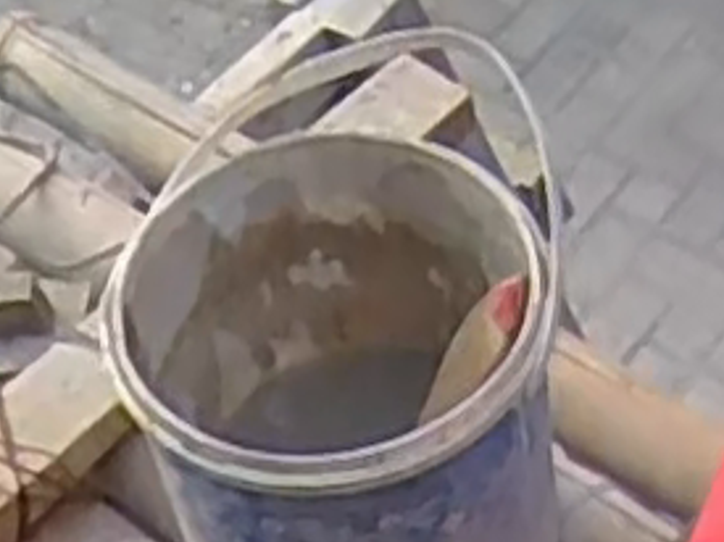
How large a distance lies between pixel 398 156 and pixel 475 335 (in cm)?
8.3

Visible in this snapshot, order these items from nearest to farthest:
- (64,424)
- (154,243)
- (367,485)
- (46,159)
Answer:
(367,485), (154,243), (64,424), (46,159)

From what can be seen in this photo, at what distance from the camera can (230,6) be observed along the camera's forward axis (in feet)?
9.054

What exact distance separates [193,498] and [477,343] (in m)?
0.133

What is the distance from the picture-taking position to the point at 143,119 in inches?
39.29

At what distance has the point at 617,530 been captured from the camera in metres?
0.768

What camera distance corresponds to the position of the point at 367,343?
794 millimetres

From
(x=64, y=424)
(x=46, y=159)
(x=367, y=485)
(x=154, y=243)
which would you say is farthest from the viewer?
(x=46, y=159)

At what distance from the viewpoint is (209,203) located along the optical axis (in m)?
0.718

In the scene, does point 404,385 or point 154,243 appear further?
point 404,385

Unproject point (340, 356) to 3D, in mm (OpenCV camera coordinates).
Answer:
(-10, 41, 798)

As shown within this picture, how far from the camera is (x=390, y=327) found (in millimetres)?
788

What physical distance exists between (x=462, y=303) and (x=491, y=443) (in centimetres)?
14.1

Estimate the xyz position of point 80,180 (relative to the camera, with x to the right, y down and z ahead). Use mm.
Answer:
(-156, -50, 948)

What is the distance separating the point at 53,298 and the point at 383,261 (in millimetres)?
227

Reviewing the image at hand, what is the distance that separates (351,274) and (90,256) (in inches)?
8.01

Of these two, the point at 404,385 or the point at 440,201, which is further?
the point at 404,385

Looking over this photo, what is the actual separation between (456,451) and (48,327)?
0.331m

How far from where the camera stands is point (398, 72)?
2.856ft

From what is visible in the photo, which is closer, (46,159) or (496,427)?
(496,427)

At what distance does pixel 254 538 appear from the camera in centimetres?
64.9

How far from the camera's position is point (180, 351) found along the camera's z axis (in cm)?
73.4

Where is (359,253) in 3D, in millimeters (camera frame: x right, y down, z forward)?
(-1, -8, 754)
